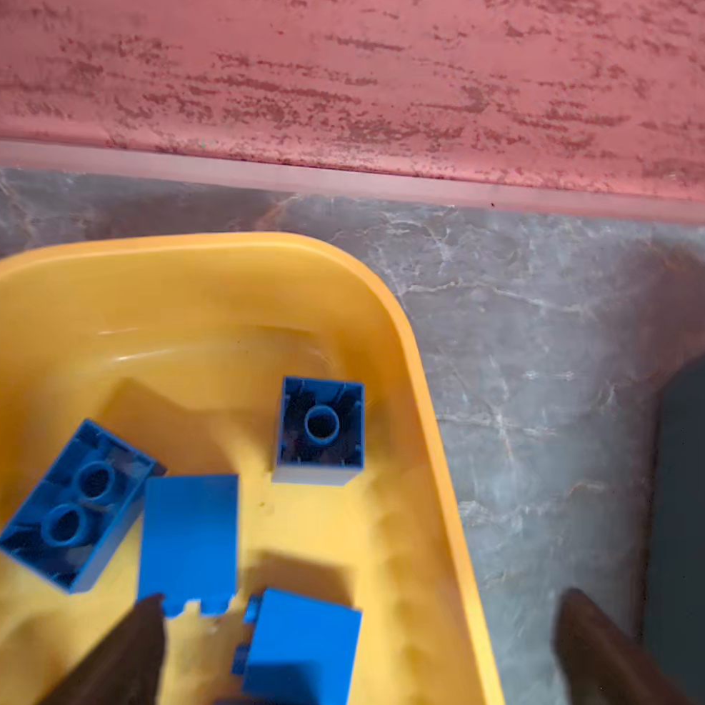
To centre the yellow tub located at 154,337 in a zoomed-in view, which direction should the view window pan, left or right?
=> left
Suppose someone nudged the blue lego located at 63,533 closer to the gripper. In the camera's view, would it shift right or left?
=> right
